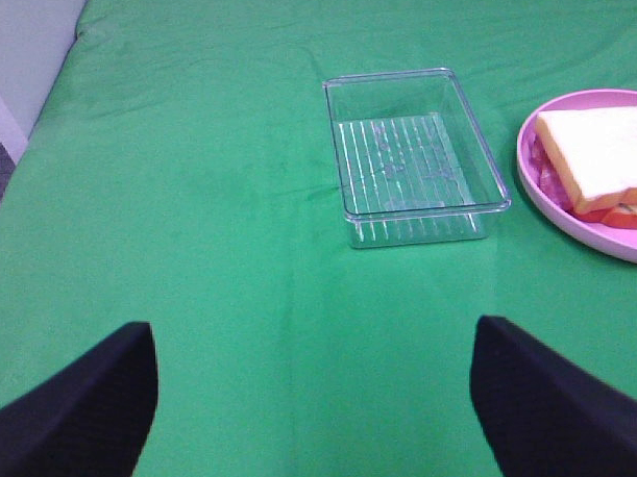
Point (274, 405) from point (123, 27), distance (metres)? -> Roughly 0.563 meters
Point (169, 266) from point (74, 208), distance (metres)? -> Roughly 0.122 meters
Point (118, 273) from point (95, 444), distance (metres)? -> Roughly 0.368 meters
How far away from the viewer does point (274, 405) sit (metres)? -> Roughly 0.364 meters
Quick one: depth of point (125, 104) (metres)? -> Roughly 0.579 meters
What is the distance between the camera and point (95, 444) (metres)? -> Roughly 0.091 meters
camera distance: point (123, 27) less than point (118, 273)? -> No
